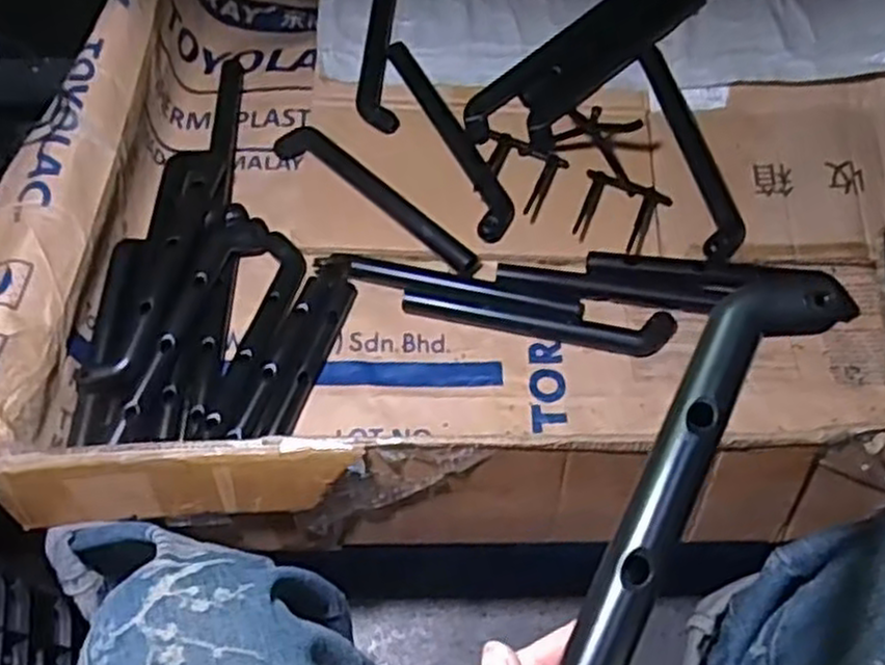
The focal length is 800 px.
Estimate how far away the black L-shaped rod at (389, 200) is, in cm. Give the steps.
Edge pixels: (281, 136), (479, 263)
Physical span ≈ 22.8 cm
Apparent span = sqrt((479 - 281)^2 + (263 - 136)^2) = 235 px
Depth = focal length * physical span / apparent span = 800 * 22.8 / 235 = 77.6 cm
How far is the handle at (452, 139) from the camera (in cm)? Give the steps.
Edge pixels: (401, 42), (501, 239)
Physical span ≈ 22.2 cm
Apparent span = sqrt((501 - 401)^2 + (239 - 42)^2) = 221 px
Depth = focal length * physical span / apparent span = 800 * 22.2 / 221 = 80.4 cm
